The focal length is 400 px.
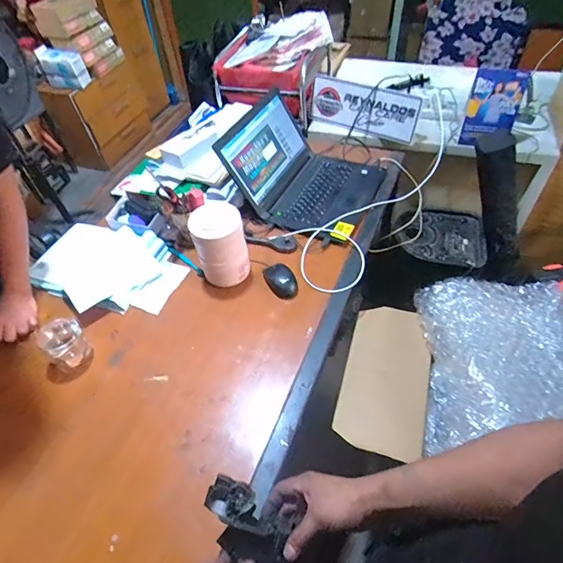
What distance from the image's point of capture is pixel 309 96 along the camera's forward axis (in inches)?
55.98

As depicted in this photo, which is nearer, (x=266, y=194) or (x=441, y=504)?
(x=441, y=504)

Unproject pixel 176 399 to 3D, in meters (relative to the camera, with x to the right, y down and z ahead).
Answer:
(-0.212, 0.237, 0.794)

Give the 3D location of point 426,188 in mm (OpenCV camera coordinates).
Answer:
(548, -349, 1492)

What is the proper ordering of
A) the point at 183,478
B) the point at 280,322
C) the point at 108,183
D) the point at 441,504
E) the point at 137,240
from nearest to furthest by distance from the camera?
the point at 441,504 → the point at 183,478 → the point at 280,322 → the point at 137,240 → the point at 108,183

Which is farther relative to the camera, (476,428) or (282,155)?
(282,155)

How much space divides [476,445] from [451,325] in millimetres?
479

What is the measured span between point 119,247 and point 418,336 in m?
0.810

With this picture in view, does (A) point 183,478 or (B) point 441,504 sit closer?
(B) point 441,504

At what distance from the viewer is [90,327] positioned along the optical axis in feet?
3.046

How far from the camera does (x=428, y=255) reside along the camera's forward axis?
1391 mm

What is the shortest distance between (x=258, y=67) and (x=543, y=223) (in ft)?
3.974

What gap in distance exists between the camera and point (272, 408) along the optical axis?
763 mm

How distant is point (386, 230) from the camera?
1430 mm

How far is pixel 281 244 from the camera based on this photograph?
1.035 metres

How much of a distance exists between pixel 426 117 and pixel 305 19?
22.67 inches

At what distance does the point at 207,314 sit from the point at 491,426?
617 millimetres

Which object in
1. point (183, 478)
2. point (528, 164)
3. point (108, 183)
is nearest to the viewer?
point (183, 478)

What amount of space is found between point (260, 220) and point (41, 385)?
650mm

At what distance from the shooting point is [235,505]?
0.490 m

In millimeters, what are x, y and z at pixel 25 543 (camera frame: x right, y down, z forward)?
(-416, 426, 643)

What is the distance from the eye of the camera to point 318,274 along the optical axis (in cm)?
103.7

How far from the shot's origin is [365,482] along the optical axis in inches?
19.09
